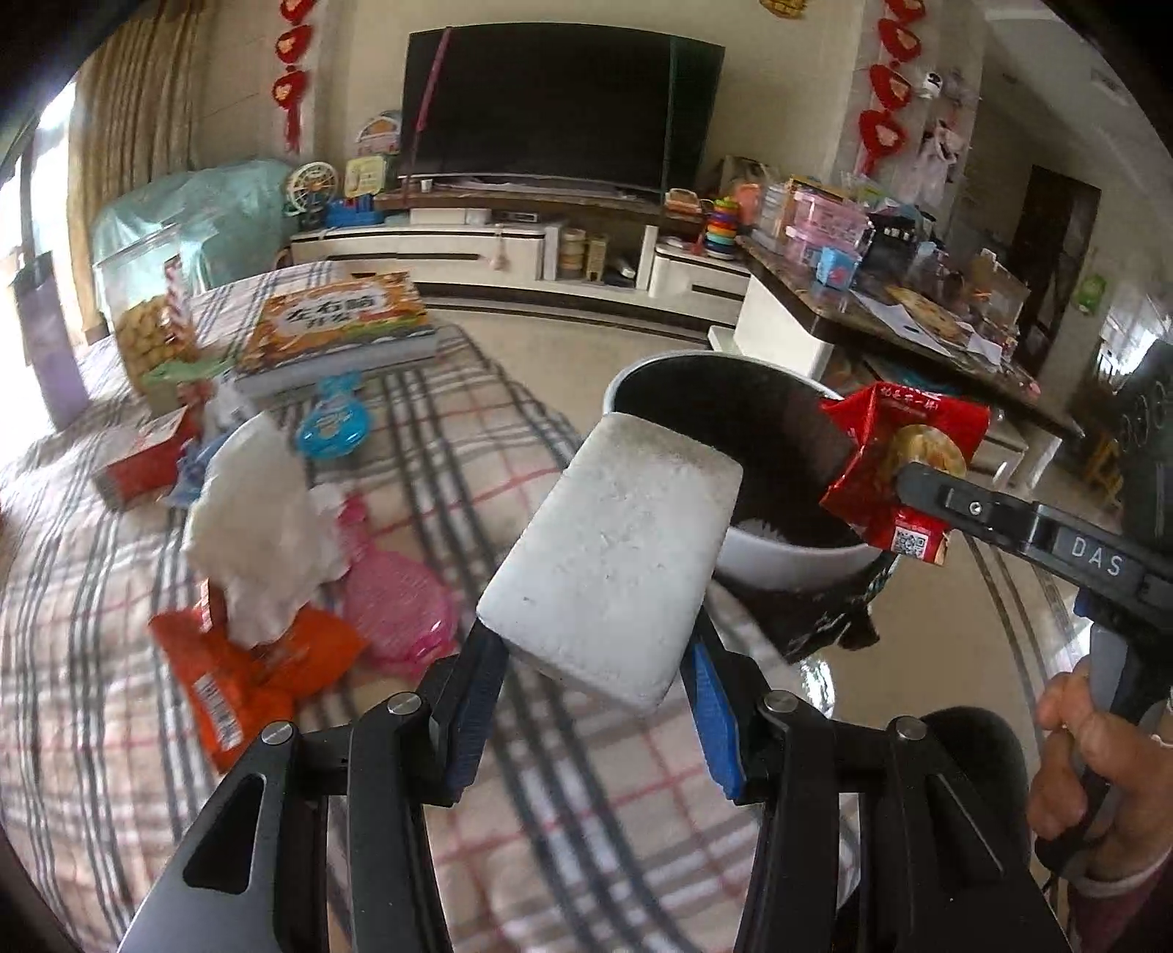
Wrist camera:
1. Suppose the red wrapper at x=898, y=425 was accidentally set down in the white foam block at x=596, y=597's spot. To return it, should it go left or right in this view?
Right
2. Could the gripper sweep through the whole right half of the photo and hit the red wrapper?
Yes
